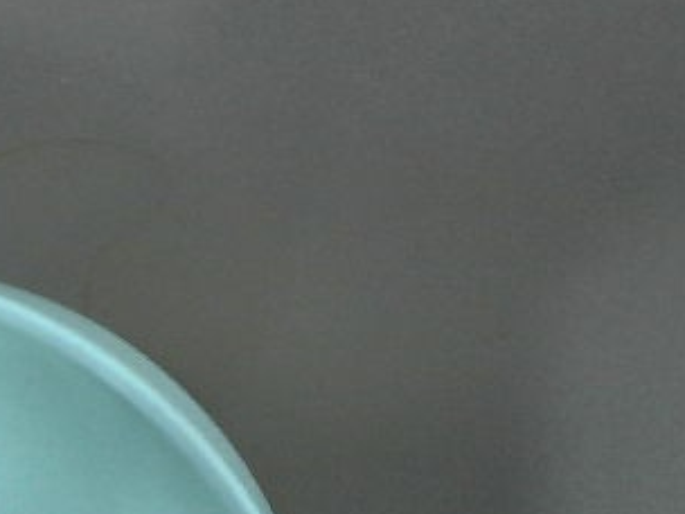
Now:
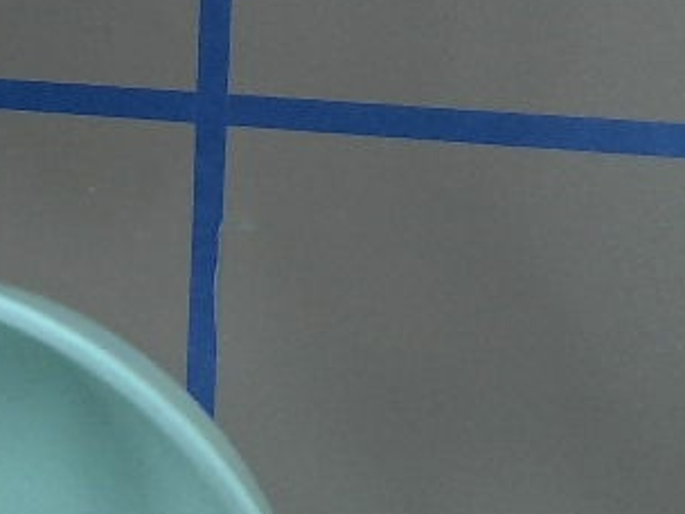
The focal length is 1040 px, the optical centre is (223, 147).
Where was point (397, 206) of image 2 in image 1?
out of view
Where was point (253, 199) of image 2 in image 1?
out of view
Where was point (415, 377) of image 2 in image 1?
out of view
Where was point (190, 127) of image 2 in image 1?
out of view
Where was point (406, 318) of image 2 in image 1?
out of view
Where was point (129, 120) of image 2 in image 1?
out of view
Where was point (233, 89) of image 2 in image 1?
out of view
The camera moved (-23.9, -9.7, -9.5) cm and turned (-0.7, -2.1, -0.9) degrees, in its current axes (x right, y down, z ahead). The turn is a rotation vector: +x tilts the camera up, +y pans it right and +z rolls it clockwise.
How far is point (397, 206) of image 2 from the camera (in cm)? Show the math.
Match in image 1: out of view, so can't triangulate
Estimated depth ≈ 31.7 cm
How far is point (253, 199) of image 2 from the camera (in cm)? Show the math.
Match in image 1: out of view, so can't triangulate
Estimated depth ≈ 32.7 cm
